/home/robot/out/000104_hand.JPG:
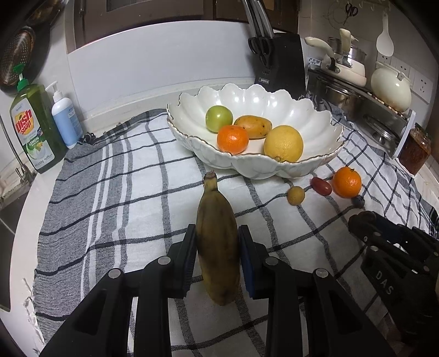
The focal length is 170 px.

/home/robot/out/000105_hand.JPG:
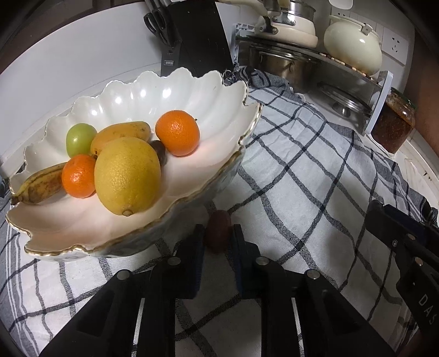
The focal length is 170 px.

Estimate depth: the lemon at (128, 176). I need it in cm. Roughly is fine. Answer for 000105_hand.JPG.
10 centimetres

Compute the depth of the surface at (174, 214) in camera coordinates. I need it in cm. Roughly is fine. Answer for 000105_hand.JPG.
8 centimetres

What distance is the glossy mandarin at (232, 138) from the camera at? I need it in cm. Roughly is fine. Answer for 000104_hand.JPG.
23 centimetres

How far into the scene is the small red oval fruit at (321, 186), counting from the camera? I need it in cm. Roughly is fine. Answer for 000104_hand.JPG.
20 centimetres

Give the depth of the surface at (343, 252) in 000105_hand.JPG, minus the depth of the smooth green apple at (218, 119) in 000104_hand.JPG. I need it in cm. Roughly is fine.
-15 centimetres

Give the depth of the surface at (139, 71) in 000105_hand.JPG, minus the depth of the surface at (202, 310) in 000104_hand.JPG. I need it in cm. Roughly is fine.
19 centimetres

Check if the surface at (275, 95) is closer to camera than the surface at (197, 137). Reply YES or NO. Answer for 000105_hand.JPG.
NO

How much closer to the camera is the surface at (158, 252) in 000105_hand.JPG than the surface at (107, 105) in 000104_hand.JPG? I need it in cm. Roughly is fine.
23 centimetres

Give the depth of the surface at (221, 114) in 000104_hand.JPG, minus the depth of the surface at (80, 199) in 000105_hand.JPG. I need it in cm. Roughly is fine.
13 centimetres

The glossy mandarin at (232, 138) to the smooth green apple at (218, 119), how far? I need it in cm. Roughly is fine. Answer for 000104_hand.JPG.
6 centimetres

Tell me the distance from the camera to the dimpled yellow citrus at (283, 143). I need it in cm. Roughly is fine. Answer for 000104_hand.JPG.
19 centimetres

